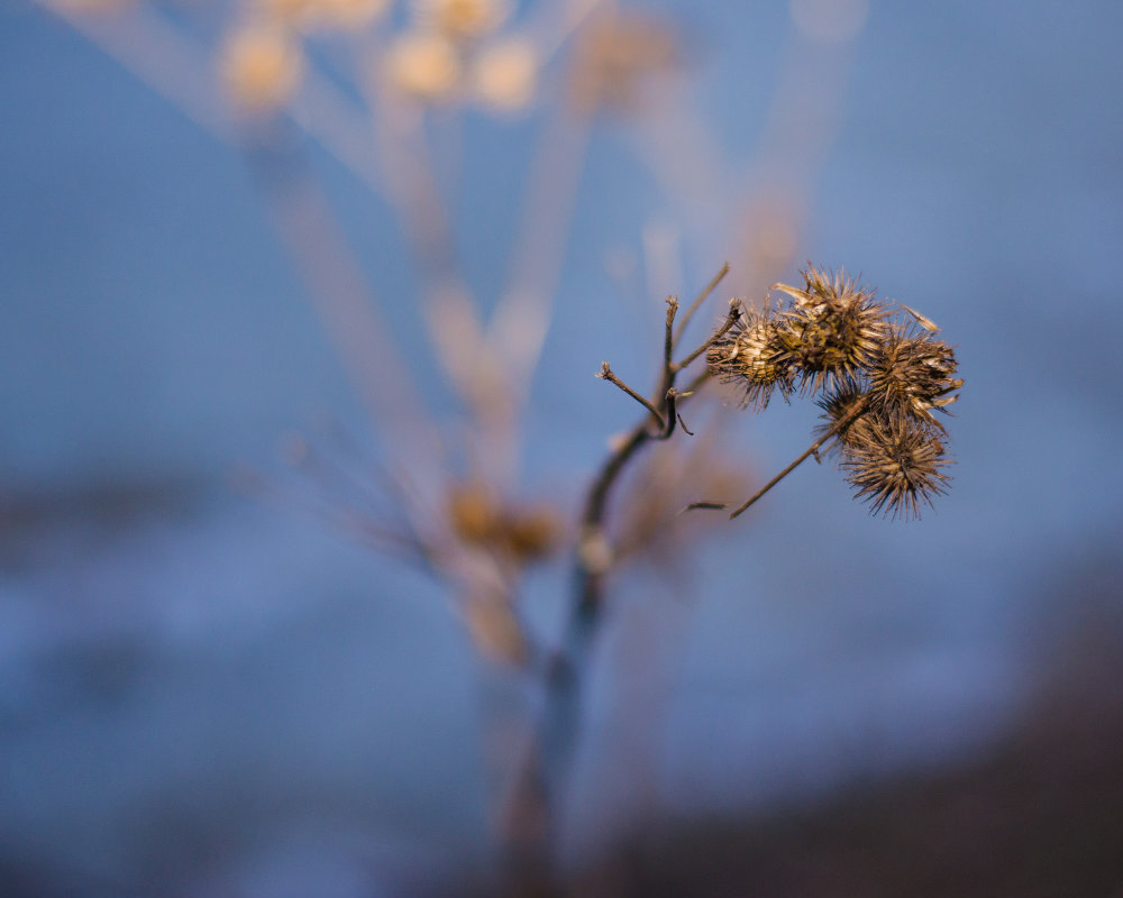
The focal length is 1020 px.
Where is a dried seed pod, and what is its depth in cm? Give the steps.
Position in the image: (830, 329)
Edge pixels: (815, 391), (842, 272)
Span in the image = √((842 − 815)² + (391 − 272)²) = 122 px
Real span ≈ 2.2 cm
Distance from the camera = focal length × real span ÷ span in the image = 1020 × 2.2 ÷ 122 = 18.4 cm
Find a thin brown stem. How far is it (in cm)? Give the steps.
Position in the image: (804, 456)
Edge pixels: (730, 514), (867, 402)
Span in the image = √((867 − 730)² + (514 − 402)²) = 177 px
Real span ≈ 3.2 cm
Distance from the camera = focal length × real span ÷ span in the image = 1020 × 3.2 ÷ 177 = 18.4 cm
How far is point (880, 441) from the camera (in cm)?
18.7
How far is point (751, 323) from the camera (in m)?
0.188
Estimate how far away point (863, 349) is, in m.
0.182
